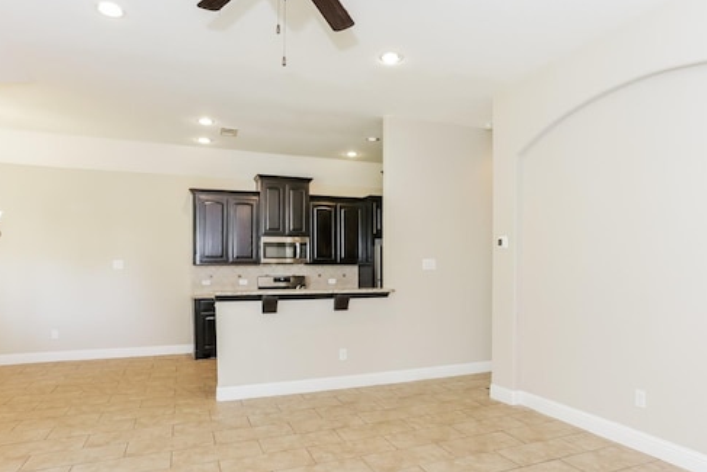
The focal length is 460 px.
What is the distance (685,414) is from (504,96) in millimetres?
2887

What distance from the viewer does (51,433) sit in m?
3.57

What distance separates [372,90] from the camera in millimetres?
4293

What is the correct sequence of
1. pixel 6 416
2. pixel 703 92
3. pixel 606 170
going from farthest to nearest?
pixel 6 416 → pixel 606 170 → pixel 703 92

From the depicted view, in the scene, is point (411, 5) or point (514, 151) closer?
point (411, 5)

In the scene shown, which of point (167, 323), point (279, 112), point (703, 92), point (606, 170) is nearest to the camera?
point (703, 92)

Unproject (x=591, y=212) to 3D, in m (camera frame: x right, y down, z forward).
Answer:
(1.80, -0.17, 3.36)

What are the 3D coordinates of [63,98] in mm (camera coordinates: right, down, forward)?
(-2828, -1344, 4766)

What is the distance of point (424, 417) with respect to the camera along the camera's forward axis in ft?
12.3

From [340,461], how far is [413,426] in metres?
0.81

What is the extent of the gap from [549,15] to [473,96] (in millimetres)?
1407

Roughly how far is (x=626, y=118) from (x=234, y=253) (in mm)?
4931

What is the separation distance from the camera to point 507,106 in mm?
4140

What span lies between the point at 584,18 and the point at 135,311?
20.1ft

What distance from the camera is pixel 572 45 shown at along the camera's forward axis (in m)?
3.31

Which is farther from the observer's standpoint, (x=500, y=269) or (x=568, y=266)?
(x=500, y=269)

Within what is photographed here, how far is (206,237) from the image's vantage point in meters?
6.35

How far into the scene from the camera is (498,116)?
4.25 m

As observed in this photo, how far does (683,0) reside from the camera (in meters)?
2.64

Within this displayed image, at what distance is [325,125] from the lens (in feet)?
17.9

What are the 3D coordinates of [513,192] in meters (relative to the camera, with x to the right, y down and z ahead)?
(1.44, -0.39, 4.05)

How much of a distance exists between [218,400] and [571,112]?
3915mm

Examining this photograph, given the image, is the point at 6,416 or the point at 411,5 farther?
the point at 6,416
